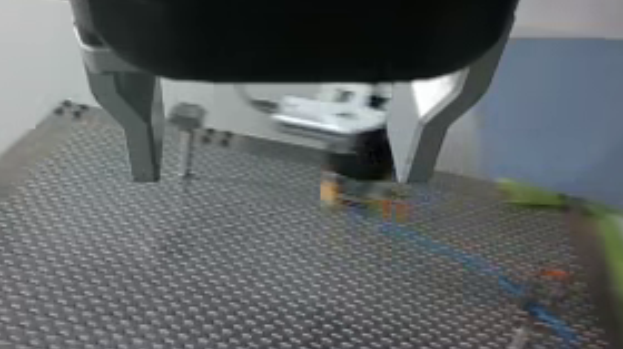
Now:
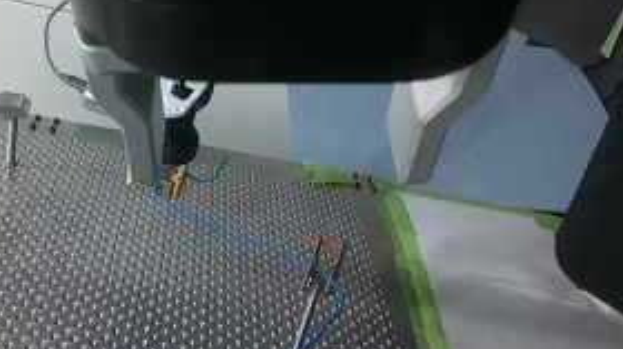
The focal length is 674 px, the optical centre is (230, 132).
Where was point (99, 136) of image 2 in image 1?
[277, 151]
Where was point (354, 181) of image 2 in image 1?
[561, 202]
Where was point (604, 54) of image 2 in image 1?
out of view
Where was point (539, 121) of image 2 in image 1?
out of view
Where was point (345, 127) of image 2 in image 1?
[547, 141]
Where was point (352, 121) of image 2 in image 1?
[555, 134]
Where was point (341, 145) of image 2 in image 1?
[542, 161]
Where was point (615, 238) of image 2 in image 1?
out of view
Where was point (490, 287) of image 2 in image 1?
out of view
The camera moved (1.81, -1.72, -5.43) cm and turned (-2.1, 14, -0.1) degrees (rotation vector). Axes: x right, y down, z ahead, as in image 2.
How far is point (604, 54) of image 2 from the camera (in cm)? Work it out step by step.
Same point in image 1: out of view, so can't triangulate
Estimated depth ≈ 141.5 cm
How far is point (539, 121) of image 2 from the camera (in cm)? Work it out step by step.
Same point in image 1: out of view, so can't triangulate
Estimated depth ≈ 133.6 cm
